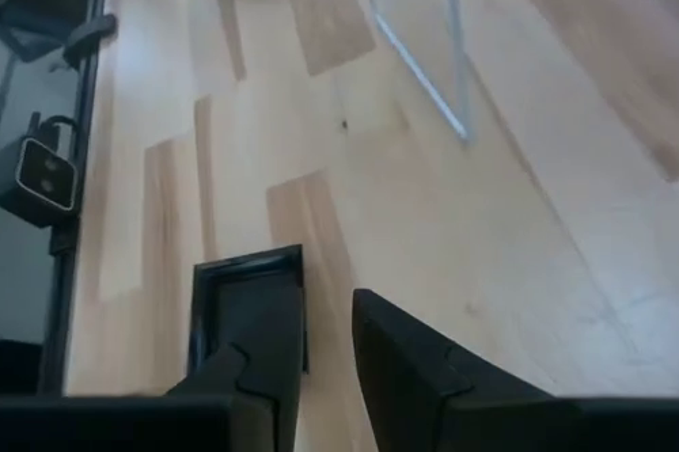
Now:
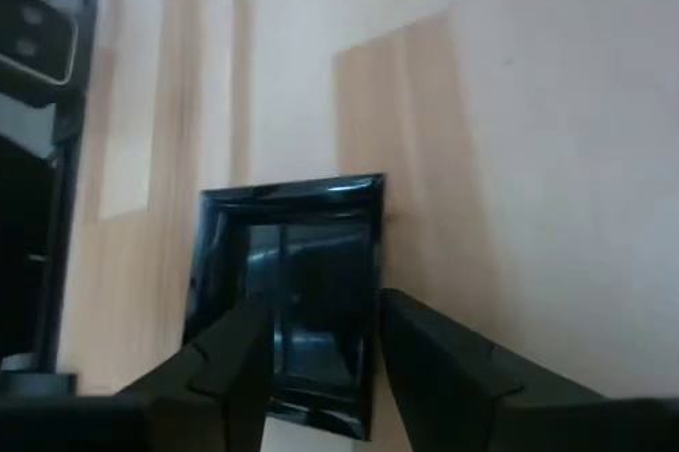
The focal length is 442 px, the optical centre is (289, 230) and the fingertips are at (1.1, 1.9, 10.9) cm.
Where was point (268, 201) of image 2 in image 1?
[234, 267]
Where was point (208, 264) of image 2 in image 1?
[202, 309]
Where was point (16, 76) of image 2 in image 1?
[42, 205]
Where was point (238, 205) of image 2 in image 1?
[217, 270]
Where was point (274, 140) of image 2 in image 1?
[232, 234]
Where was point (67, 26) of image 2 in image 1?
[72, 172]
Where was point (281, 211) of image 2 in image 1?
[242, 272]
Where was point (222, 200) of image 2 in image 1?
[207, 268]
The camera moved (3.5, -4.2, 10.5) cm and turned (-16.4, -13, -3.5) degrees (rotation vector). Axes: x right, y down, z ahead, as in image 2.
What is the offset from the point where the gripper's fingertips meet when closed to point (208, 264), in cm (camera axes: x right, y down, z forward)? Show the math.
Match in image 1: (202, 309)
Lens distortion: small
Without the rotation = (202, 309) rotated by (16.4, 13, 3.5) degrees = (304, 178)
Parallax in x = 304 - 208 = 96 px
Pixels from centre = 304 - 289 = 15 px
Depth = (focal length * move right - pixels from centre * move ahead) / parallax = (442 * 3.5 - 15 * 10.5) / 96 = (1547 - 157.5) / 96 = 1389.5 / 96 = 14.5 cm
Right of the camera = (x - centre x) * depth / focal length = (208 - 289) * 14.5 / 442 = -2.7 cm
Down from the camera = (y - centre y) * depth / focal length = (264 - 230) * 14.5 / 442 = 1.1 cm
From the fingertips = (right, down, depth) - fingertips = (-2.7, 1.1, 14.5) - (1.1, 1.9, 10.9) = (-3.8, -0.8, 3.6) cm
Is that point where the fingertips would close? no
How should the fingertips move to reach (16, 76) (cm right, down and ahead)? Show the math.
Match in image 1: (42, 205)
Lens distortion: small
Without the rotation = (42, 205) rotated by (16.4, 13, 3.5) degrees = (156, 69)
Parallax in x = 156 - 16 = 140 px
Pixels from centre = 156 - 289 = -133 px
Depth = (focal length * move right - pixels from centre * move ahead) / parallax = (442 * 3.5 - (-133) * 10.5) / 140 = (1547 - (-1396.5)) / 140 = 2943.5 / 140 = 21.0 cm
Right of the camera ~ -13.1 cm
Down from the camera ~ -7.4 cm
From the fingertips = (right, down, depth) - fingertips = (-13.1, -7.4, 21.0) - (1.1, 1.9, 10.9) = (-14.2, -9.3, 10.1) cm
Is that point where the fingertips would close? no
